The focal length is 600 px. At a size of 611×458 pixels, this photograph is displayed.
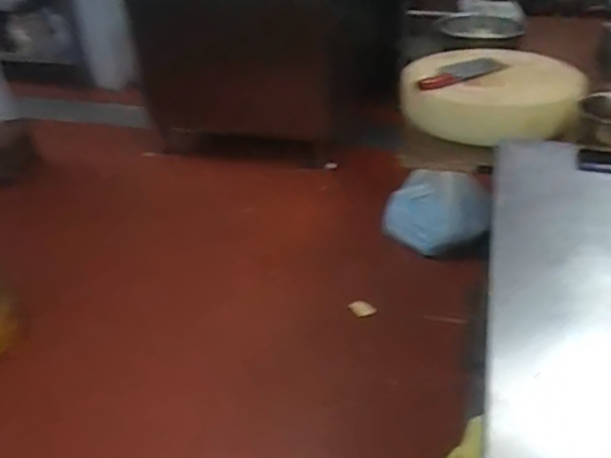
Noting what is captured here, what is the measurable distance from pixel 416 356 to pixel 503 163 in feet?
2.619

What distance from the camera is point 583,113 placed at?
3.835ft

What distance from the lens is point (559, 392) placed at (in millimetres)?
662

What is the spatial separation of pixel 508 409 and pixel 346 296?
133.8 cm

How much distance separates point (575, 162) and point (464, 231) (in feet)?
3.383

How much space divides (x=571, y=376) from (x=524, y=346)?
0.061 m

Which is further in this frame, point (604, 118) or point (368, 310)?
point (368, 310)

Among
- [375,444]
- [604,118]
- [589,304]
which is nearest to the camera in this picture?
[589,304]

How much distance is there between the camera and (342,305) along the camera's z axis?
1955mm

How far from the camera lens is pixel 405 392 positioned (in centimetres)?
162.2

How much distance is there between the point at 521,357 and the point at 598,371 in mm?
89

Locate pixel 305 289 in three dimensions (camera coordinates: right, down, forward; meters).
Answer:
(0.000, 0.216, 2.116)

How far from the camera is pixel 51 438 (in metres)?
1.472

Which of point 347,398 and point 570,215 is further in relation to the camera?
point 347,398

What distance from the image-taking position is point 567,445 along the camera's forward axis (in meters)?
0.608

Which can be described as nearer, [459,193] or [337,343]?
[337,343]

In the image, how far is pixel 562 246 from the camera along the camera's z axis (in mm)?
856

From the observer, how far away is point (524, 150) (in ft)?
3.698

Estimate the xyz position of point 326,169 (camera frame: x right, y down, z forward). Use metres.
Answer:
(0.087, -0.246, 2.442)

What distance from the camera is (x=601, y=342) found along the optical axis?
71.8cm

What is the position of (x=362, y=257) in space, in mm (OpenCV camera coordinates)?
(202, 101, 2082)

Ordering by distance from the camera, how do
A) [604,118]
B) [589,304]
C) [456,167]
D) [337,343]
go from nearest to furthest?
[589,304]
[604,118]
[456,167]
[337,343]

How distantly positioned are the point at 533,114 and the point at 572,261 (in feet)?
1.699
